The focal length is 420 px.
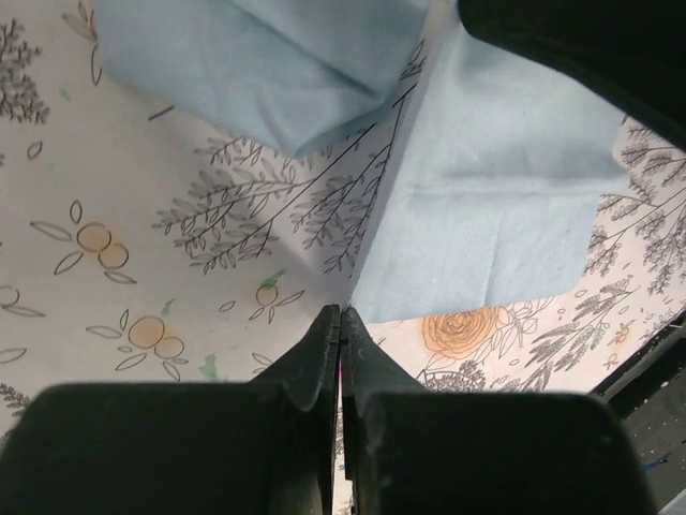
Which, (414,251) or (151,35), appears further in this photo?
(414,251)

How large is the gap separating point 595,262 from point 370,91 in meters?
0.148

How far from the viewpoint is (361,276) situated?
6.18 inches

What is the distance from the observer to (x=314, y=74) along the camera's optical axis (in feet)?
0.400

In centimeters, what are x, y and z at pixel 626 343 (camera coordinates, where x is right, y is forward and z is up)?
(16.0, 23.4, -4.7)

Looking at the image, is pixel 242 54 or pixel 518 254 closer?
pixel 242 54

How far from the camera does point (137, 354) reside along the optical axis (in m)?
0.146

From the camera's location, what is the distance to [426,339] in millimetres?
186

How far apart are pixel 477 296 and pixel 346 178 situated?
3.11 inches

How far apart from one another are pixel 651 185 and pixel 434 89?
134 millimetres

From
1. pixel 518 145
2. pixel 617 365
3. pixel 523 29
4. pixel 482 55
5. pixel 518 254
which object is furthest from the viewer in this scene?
pixel 617 365

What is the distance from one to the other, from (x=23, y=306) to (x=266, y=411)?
0.444ft

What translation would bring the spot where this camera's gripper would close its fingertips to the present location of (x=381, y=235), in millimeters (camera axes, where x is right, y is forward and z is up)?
(15, 3, 29)

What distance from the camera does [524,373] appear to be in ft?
0.705

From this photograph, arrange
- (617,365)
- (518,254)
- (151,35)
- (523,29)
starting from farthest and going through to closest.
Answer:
(617,365), (518,254), (151,35), (523,29)

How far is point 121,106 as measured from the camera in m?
0.119

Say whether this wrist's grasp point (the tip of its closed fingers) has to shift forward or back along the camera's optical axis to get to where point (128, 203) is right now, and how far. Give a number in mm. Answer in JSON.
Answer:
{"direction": "back", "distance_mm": 20}

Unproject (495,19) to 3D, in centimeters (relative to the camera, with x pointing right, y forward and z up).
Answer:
(3.1, 8.4, 4.9)

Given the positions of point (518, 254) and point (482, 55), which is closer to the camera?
point (482, 55)

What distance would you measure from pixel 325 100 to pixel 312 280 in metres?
0.065

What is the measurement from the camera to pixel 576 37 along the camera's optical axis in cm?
7.3

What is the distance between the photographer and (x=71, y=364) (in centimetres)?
14.0

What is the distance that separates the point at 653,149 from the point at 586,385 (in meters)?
0.130

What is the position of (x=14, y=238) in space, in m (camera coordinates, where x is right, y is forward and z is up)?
(-0.098, 0.122, 0.007)

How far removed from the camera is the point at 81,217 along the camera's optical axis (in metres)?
0.126

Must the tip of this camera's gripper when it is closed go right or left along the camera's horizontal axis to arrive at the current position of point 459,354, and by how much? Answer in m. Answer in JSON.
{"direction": "right", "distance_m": 0.056}

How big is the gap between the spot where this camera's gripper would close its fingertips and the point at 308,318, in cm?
1.9
